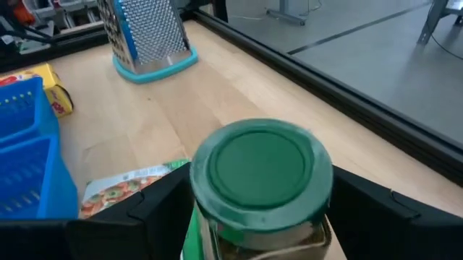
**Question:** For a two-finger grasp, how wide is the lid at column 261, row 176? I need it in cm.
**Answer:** around 4.3 centimetres

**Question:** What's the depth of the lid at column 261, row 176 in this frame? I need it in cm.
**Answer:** around 7.0 centimetres

